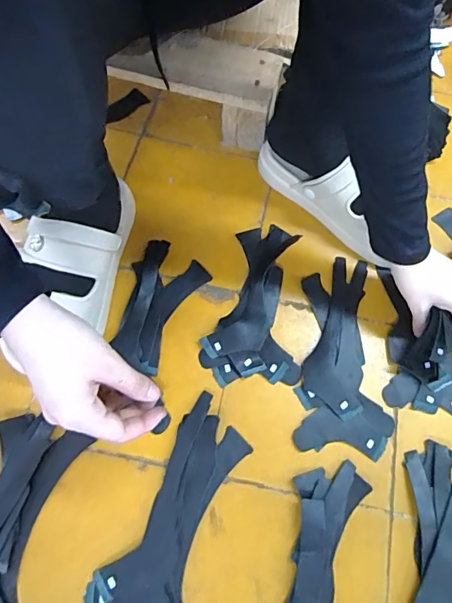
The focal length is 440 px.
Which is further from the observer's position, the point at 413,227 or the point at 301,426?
the point at 301,426

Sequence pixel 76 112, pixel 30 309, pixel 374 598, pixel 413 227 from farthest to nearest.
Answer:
pixel 374 598
pixel 413 227
pixel 30 309
pixel 76 112

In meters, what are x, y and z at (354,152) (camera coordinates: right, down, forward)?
(0.120, -0.139, 0.380)

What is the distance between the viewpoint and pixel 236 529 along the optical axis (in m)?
0.482

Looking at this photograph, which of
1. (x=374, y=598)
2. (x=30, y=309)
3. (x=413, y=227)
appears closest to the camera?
(x=30, y=309)

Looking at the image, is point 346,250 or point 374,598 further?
point 346,250

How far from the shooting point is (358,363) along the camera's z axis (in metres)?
0.522

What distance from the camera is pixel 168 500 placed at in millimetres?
480

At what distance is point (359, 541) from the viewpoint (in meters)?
0.475

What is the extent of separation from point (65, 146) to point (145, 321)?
0.843 feet

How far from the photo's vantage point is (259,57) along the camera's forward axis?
0.522 meters

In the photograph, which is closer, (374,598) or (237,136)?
(374,598)

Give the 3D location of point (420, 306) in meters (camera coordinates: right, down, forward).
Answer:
(0.214, 0.003, 0.467)

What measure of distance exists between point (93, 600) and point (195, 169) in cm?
48.7

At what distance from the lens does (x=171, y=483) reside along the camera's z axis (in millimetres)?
486

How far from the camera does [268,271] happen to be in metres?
0.547

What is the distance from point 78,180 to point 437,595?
0.514 meters

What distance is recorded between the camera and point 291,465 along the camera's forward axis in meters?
0.495

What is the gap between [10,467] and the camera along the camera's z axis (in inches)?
19.62

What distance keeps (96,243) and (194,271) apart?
12.9 centimetres

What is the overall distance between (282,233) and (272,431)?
0.242m

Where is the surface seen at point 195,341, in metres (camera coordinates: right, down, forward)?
(-0.034, 0.042, 0.534)

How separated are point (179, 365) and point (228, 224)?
7.49 inches
